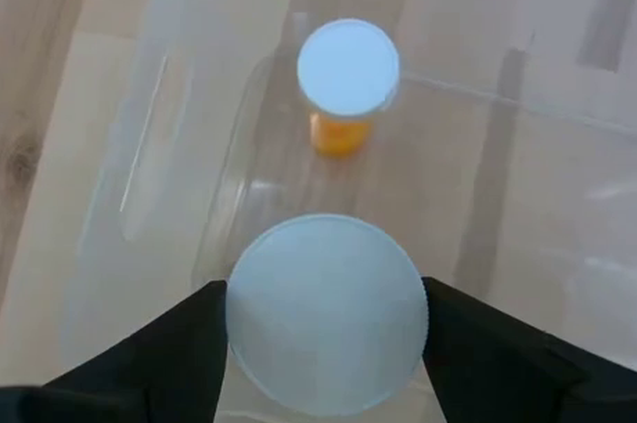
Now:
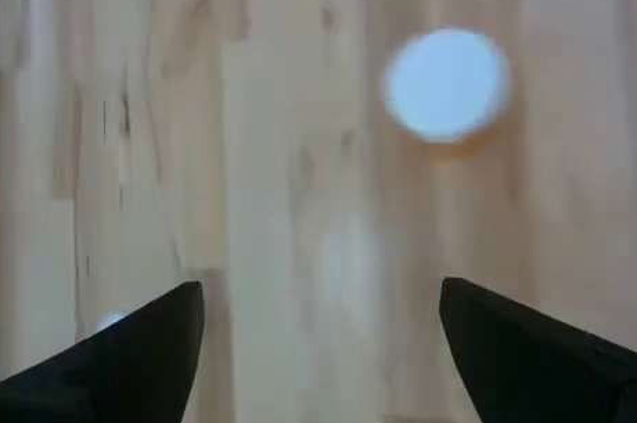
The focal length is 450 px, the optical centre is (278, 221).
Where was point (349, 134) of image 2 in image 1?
out of view
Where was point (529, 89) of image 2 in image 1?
out of view
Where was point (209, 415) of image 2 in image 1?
out of view
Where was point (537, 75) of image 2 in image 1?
out of view
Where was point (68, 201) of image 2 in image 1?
out of view
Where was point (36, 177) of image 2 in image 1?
out of view
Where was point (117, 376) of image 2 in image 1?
on the gripper
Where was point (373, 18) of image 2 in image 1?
out of view
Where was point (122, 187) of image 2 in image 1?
out of view
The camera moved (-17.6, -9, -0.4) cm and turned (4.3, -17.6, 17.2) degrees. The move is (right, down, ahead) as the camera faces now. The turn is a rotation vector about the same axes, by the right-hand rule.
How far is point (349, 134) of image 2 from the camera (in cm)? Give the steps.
Match in image 1: out of view, so can't triangulate
Depth by eye ≈ 26.3 cm
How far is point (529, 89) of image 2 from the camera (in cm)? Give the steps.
Match in image 1: out of view, so can't triangulate
Depth by eye ≈ 22.7 cm
